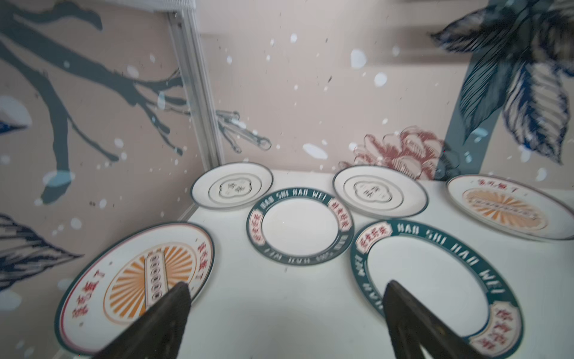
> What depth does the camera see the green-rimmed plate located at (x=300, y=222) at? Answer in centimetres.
35.9 cm
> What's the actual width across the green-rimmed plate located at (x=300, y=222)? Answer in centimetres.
17.8 cm
